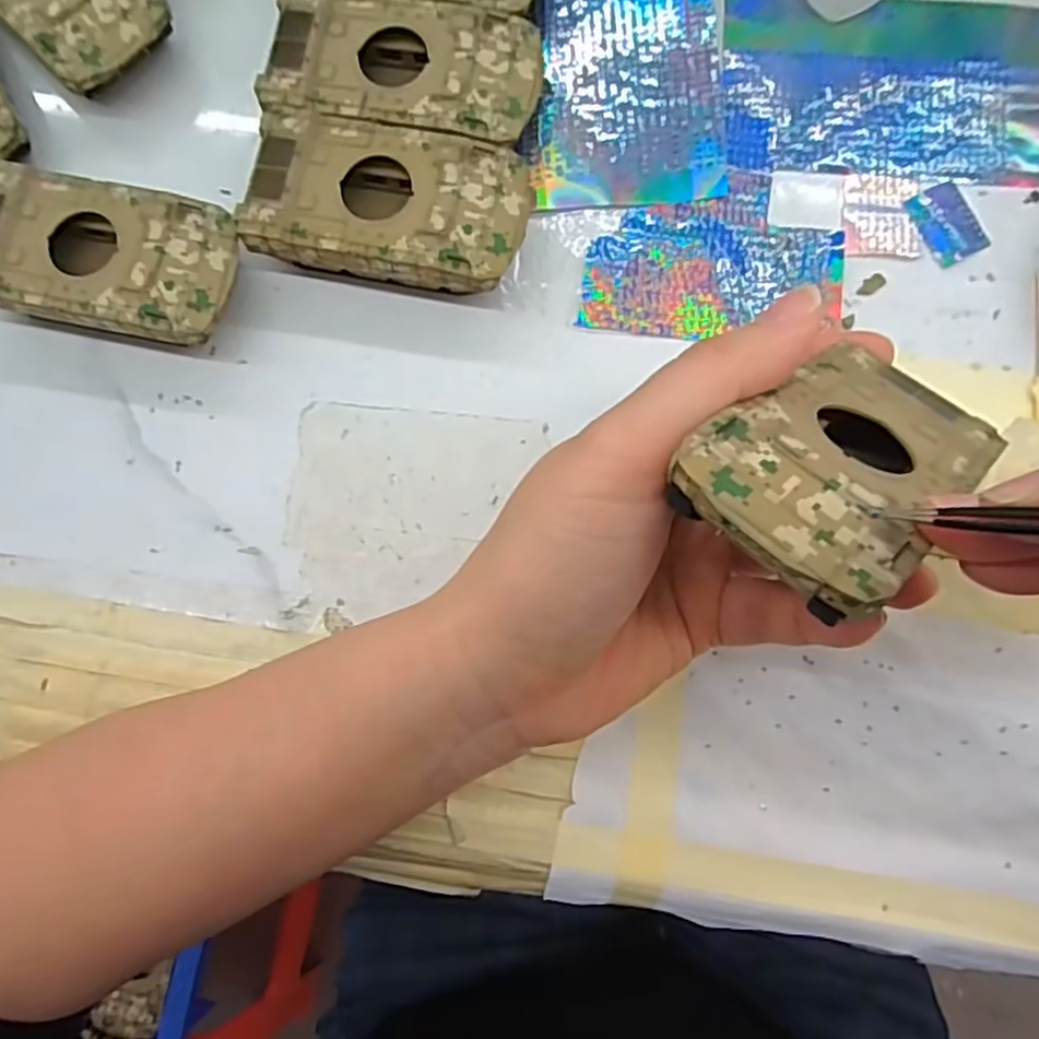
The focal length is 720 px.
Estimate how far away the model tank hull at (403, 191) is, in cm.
25.8
